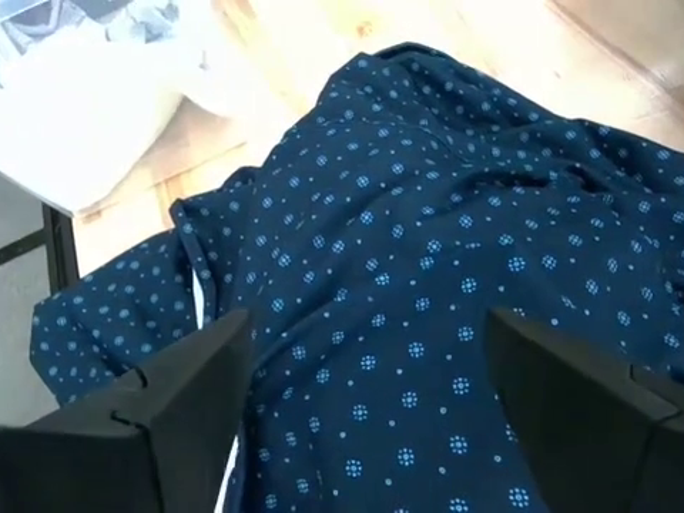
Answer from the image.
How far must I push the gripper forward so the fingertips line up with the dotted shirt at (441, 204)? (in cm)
7.1cm
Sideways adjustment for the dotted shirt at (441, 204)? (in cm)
Right 2.8cm
